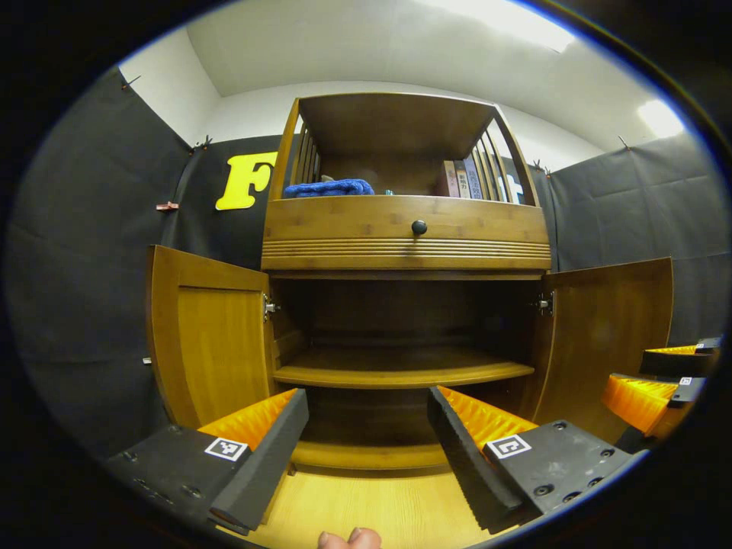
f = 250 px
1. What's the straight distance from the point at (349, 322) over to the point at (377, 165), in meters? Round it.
0.68
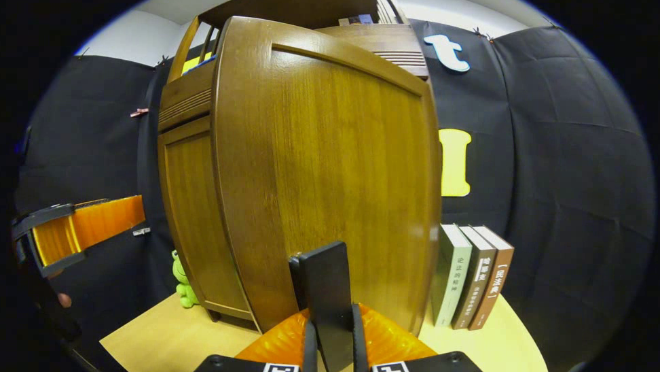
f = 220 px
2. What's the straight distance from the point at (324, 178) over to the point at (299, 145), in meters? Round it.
0.03
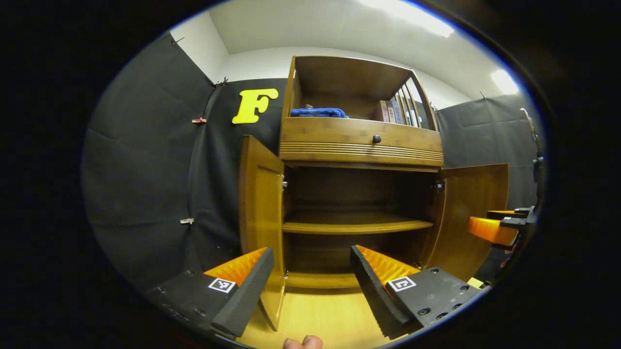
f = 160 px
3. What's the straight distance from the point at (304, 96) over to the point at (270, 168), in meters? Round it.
0.81
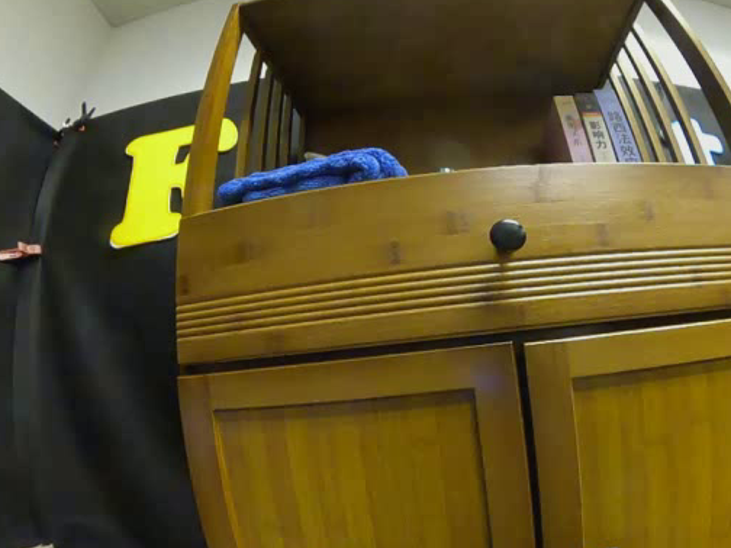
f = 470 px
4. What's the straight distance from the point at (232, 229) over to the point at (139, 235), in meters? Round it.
0.64
